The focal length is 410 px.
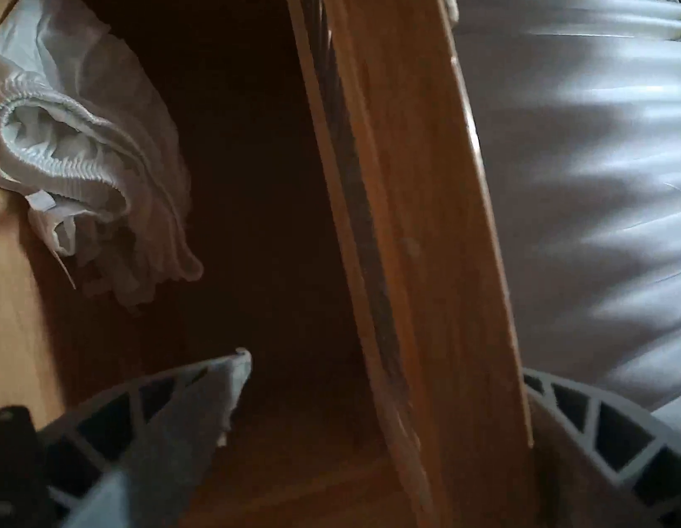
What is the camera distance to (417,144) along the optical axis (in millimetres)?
71

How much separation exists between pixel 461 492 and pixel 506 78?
1.322 meters

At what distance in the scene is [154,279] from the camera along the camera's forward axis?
0.281 m

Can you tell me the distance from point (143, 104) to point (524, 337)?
118.1cm

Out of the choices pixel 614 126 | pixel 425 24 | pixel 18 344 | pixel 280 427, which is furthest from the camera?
pixel 614 126

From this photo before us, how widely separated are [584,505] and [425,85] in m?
0.082

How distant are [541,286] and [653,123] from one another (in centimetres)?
76.4

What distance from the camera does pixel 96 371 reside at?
0.232m

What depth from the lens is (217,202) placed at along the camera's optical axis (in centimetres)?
45.1

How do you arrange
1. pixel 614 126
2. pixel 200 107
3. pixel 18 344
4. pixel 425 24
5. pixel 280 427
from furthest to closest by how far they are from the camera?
pixel 614 126
pixel 200 107
pixel 280 427
pixel 18 344
pixel 425 24

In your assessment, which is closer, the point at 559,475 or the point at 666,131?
the point at 559,475

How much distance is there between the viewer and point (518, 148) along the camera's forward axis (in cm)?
116.5

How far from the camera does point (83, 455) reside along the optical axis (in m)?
0.069

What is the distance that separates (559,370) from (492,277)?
1.317m

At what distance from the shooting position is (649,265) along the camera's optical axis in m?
1.253

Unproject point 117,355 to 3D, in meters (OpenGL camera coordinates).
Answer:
(-0.147, -0.060, -0.263)

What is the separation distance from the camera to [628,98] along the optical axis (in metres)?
1.255

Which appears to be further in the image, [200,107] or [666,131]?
[666,131]

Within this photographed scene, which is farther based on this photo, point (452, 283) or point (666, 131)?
point (666, 131)

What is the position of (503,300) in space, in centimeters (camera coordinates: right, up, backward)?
(3.0, -0.7, -7.3)

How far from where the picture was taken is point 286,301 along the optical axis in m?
0.467

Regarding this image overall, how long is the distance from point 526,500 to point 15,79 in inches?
9.32

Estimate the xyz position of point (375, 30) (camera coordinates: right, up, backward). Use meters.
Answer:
(0.006, 0.042, -0.069)
